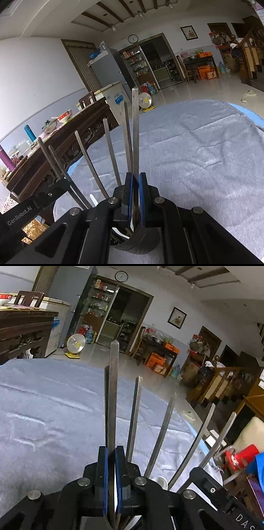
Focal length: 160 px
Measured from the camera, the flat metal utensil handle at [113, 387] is 101 mm away.
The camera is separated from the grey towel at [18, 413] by 300 mm.
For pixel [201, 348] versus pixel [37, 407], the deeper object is pixel [201, 348].
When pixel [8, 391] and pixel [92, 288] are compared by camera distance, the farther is pixel [92, 288].
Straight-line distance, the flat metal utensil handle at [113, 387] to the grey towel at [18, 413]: 323 mm.
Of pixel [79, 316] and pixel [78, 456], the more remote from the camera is pixel [79, 316].
